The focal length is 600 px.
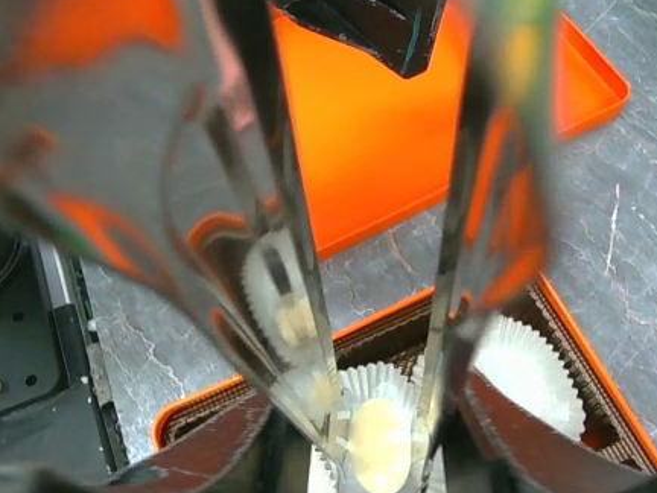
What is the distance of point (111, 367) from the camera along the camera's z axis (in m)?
0.34

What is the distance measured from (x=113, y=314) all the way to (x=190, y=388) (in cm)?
6.7

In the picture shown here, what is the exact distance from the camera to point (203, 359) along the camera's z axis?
340 mm

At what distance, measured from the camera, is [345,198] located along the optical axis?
381 mm

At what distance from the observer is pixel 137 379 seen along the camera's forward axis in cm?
33.8

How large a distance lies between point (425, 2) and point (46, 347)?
0.27 metres

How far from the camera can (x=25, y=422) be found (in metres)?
0.33

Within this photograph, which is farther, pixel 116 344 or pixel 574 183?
pixel 574 183

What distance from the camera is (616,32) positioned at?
43.0cm

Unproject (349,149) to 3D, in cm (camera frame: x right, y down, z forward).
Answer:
(1.4, -6.3, 39.8)

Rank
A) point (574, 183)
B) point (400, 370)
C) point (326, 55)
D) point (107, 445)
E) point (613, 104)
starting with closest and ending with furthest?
point (400, 370) → point (107, 445) → point (574, 183) → point (613, 104) → point (326, 55)

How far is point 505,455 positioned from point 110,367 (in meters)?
0.31

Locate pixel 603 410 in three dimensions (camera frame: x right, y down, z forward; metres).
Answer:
(0.129, 0.077, 0.266)

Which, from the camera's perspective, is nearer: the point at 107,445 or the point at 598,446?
the point at 598,446

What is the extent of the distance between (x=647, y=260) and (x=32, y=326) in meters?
0.36

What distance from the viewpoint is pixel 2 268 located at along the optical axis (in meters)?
0.36

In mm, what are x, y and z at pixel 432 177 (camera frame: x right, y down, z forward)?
(68, -45, 384)

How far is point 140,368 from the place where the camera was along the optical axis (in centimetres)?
34.1

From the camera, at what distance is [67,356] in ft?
1.14

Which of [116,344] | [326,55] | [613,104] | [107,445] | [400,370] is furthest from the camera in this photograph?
[326,55]

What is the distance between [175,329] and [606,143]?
11.80 inches

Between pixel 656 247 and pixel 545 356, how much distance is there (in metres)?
0.12

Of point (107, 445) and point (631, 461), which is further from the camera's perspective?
point (107, 445)
